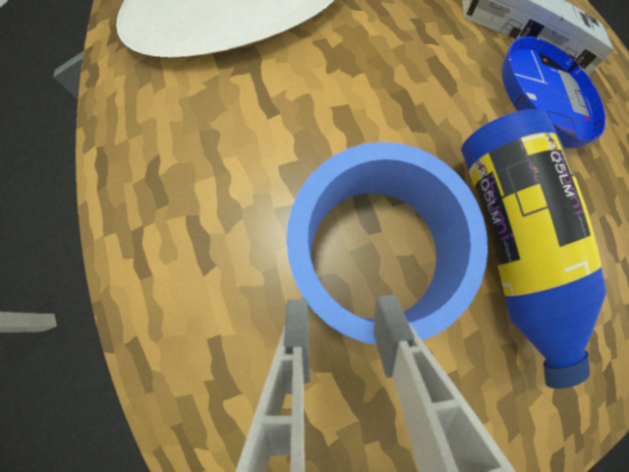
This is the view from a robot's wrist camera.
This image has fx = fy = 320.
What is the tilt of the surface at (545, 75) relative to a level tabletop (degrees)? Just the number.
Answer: 0
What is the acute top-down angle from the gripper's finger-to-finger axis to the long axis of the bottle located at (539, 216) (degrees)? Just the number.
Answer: 80
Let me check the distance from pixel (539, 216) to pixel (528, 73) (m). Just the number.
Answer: 0.173
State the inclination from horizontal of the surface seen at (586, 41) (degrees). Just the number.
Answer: 90
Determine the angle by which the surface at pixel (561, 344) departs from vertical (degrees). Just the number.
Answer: 37
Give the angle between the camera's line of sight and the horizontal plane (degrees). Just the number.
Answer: 78
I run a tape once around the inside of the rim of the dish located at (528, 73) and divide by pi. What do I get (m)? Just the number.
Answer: 0.108
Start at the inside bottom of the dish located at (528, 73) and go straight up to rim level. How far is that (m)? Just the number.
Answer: 0.016
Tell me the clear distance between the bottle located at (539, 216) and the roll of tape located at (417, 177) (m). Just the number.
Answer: 0.017
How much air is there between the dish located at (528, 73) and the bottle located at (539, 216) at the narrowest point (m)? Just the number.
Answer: 0.033
